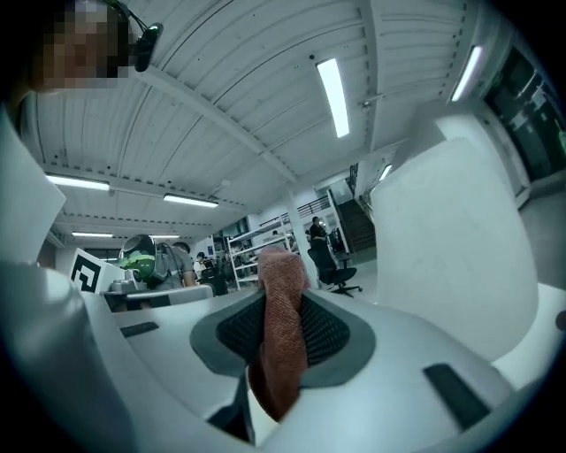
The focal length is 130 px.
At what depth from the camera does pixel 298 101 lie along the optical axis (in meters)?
1.458

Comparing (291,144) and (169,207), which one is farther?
(169,207)

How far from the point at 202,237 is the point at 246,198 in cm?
211.8

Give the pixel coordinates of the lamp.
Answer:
(386, 172)

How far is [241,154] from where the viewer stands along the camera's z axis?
2.176 m

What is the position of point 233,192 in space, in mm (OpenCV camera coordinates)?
(-1294, -761, 3268)

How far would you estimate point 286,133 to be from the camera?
6.508ft

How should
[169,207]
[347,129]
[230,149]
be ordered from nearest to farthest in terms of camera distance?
[347,129] → [230,149] → [169,207]

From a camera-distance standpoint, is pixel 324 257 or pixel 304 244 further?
pixel 304 244

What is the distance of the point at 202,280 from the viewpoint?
1.976 metres

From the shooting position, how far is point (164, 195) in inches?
83.29

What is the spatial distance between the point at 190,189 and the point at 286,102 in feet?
8.348

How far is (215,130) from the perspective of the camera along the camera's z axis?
1.551 m

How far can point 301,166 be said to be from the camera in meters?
3.049

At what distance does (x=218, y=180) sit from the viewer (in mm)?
2665

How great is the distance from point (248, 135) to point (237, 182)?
1380mm

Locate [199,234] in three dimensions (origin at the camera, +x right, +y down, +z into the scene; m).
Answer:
(-2.916, 0.445, 4.188)

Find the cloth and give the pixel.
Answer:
[281,327]

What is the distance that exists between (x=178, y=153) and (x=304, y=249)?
3.211 metres
